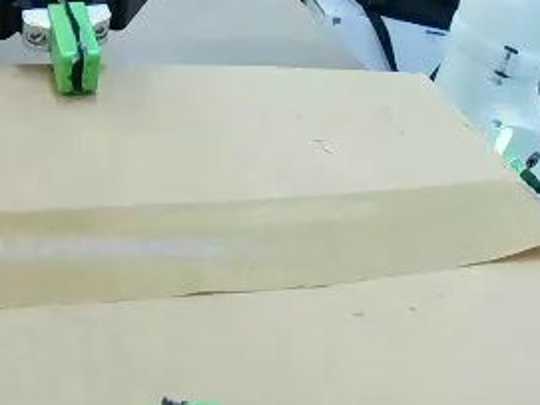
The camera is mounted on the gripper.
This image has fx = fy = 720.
- Depth of the spot at (20, 52) minus depth of the spot at (190, 164) in cm? Digits only.
= 27.9
- Estimate the camera's range to the spot at (493, 128). (Unit: cm) Digits only.
= 75.6
- Could you tell me how far apart the spot at (208, 134) and the spot at (20, 52) really are in cm? Digits only.
= 32.6
- Is the spot at (138, 362) or is the spot at (214, 150) the farther one from the camera?
= spot at (214, 150)
- how far between the spot at (437, 132) and the spot at (190, 164)
(Unit: cm) Digits only.
= 12.8
